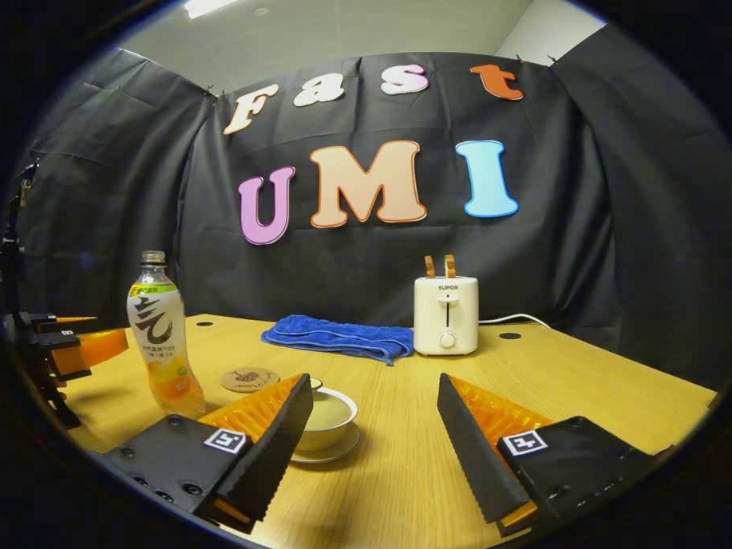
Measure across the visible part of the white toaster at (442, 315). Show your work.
True size: about 11.6 cm
Opposite edges: (414, 315), (478, 315)
Apparent size = 478 - 414 = 64 px
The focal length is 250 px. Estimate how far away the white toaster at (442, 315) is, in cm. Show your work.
Distance = focal length * true size / apparent size = 250 * 11.6 / 64 = 45.3 cm
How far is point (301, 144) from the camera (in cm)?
85.5
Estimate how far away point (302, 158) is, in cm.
84.2
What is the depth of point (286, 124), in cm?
89.5
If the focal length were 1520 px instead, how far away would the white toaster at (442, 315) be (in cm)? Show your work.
Distance = focal length * true size / apparent size = 1520 * 11.6 / 64 = 275.5 cm
